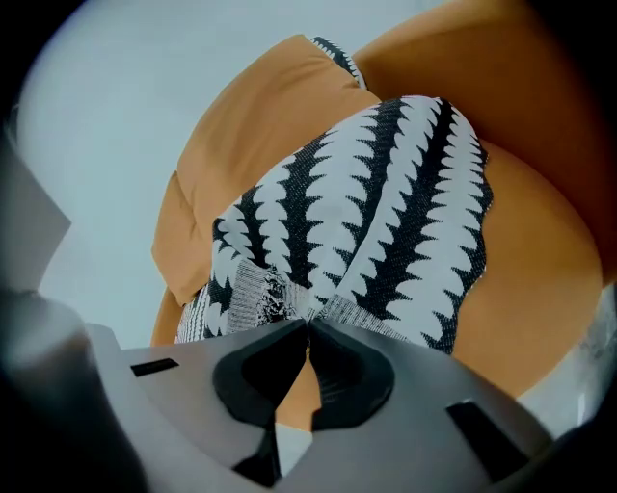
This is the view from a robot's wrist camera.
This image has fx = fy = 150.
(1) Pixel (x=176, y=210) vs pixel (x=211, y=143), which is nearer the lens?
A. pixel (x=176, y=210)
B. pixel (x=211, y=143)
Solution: B
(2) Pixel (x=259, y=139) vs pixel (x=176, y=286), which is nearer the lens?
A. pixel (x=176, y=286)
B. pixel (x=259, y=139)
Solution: B
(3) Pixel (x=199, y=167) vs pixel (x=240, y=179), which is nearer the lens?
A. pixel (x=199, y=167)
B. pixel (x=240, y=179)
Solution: B
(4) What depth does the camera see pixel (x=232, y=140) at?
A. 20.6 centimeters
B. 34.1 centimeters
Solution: A
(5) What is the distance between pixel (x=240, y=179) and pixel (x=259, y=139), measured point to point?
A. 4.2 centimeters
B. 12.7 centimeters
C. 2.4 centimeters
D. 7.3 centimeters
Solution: D
